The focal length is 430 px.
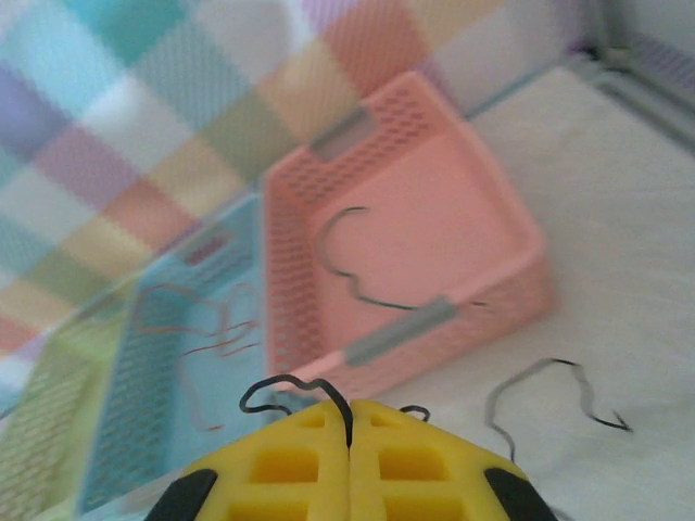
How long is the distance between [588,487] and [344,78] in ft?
1.383

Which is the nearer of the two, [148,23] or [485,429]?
[485,429]

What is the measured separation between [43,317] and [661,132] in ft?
2.637

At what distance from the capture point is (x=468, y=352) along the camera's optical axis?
0.322 metres

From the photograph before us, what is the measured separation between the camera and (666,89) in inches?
15.04

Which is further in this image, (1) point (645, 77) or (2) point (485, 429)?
(1) point (645, 77)

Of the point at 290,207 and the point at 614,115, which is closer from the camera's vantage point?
the point at 614,115

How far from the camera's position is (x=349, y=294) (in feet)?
1.397

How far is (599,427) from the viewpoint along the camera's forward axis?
0.249m

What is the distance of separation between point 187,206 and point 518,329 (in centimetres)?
42.4

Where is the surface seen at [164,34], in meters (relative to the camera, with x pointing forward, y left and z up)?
(0.413, 0.174, 0.223)

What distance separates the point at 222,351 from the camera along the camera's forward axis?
1.604 ft

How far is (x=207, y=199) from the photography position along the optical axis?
21.49 inches

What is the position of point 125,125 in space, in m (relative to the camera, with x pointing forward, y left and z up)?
(0.468, 0.240, 0.151)

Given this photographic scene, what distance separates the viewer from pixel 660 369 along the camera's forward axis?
0.813ft

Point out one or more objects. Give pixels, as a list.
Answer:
- kinked dark strand [527, 372]
- black cable [299, 389]

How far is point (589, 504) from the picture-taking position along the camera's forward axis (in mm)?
232

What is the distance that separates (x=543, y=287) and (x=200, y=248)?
15.37 inches
